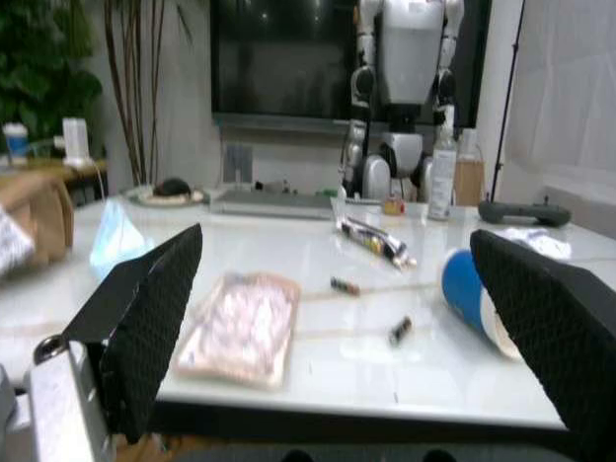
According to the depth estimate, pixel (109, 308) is 3 in from the camera.
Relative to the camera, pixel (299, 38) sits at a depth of 92 in.
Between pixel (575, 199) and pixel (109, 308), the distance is 78 in.
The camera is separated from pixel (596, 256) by 26 in.
